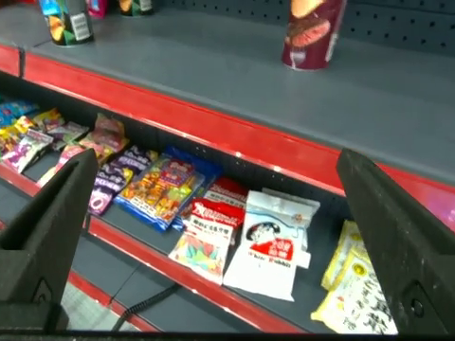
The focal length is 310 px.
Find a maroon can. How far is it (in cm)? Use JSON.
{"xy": [316, 14], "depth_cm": 37.1}
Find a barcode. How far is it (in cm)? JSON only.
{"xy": [81, 32], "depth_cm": 47.9}
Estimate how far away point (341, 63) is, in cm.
44.2
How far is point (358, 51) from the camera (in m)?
0.473
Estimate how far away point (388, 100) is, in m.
0.366
